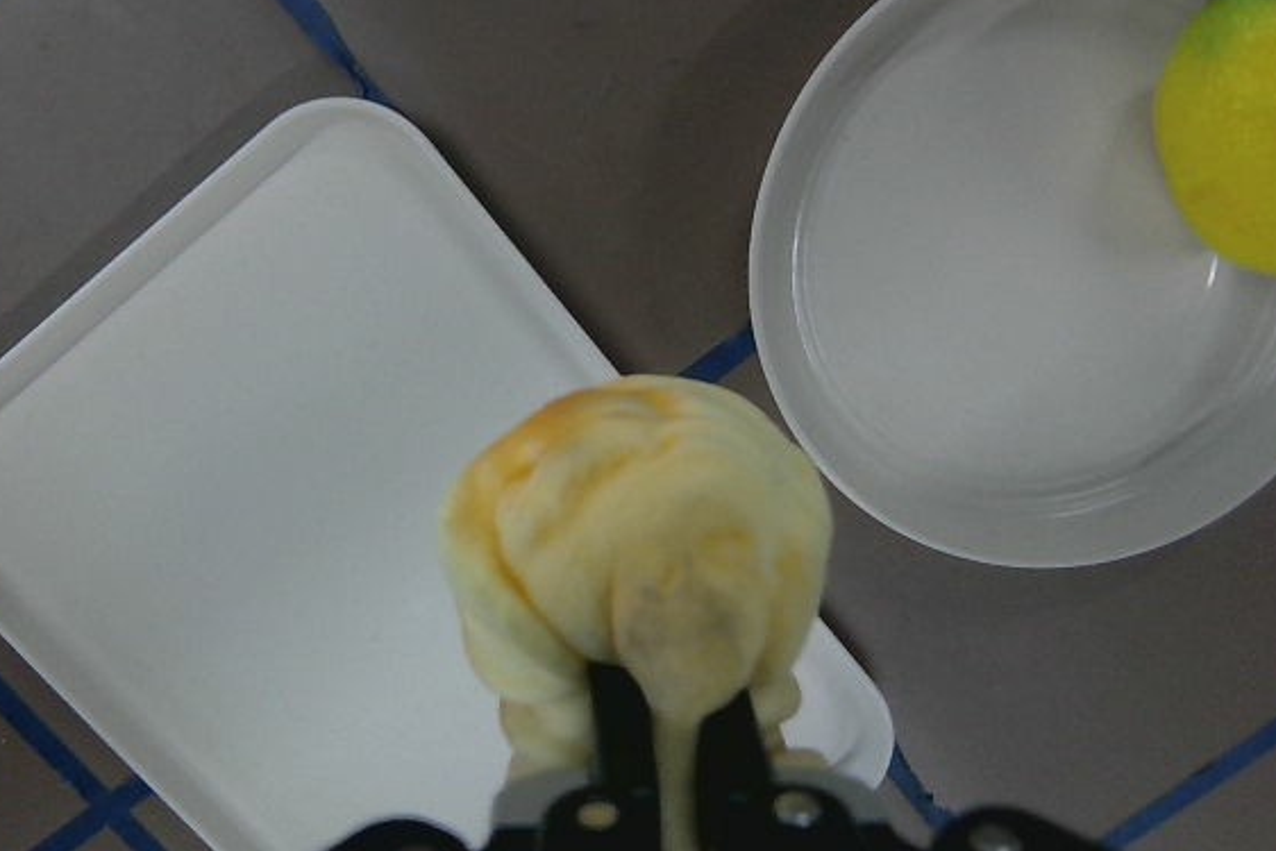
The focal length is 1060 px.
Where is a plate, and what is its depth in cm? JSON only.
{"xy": [1009, 355], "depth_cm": 35.1}
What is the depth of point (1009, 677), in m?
0.377
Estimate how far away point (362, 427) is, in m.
0.356
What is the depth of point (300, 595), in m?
0.367
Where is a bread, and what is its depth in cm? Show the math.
Location: (641, 527)
Endpoints: (449, 500), (797, 691)
Span in pixels = √((797 - 449)² + (691 - 500)²) = 397 px
Physical span ≈ 6.1 cm
Depth = focal length · physical span / span in pixels = 1060 · 6.1 / 397 = 16.3 cm
